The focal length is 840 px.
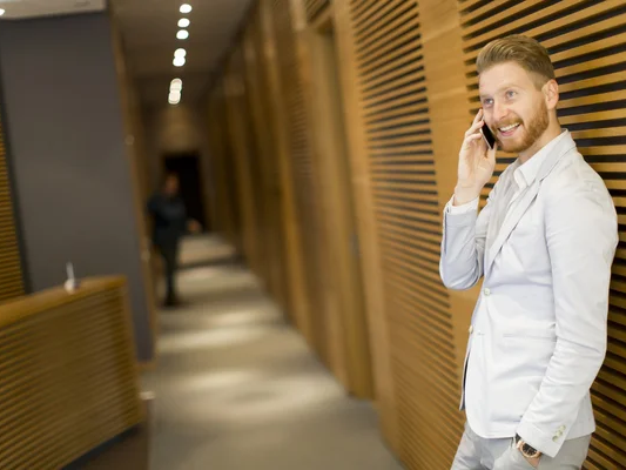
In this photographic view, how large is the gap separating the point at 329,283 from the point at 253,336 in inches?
94.4

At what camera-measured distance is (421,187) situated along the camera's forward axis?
375 cm

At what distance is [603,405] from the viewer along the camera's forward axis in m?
2.32

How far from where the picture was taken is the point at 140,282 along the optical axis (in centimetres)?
762

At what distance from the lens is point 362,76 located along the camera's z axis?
180 inches

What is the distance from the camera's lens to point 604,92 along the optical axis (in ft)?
7.02

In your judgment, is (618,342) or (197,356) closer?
(618,342)

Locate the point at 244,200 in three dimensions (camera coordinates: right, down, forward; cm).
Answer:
(-117, -59, 1435)

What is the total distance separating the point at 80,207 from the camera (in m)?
7.37

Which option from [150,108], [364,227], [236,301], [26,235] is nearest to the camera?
[364,227]

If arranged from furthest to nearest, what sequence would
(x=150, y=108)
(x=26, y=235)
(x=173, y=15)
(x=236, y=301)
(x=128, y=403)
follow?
(x=150, y=108) → (x=236, y=301) → (x=173, y=15) → (x=26, y=235) → (x=128, y=403)

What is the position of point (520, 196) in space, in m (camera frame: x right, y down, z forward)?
(0.52, -0.10, 2.09)

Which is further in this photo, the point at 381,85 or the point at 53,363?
the point at 53,363

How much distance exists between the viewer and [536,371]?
6.75 feet

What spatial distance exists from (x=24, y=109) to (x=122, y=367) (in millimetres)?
2619

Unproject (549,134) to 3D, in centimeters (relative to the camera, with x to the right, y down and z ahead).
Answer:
(59, -25, 211)

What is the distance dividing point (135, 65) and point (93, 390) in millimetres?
8777

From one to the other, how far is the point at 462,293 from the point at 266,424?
280cm

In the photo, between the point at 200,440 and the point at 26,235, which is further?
the point at 26,235

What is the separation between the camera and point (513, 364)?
2081mm

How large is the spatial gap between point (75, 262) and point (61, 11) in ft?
7.05

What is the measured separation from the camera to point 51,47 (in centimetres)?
721

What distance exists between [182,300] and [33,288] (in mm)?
4905
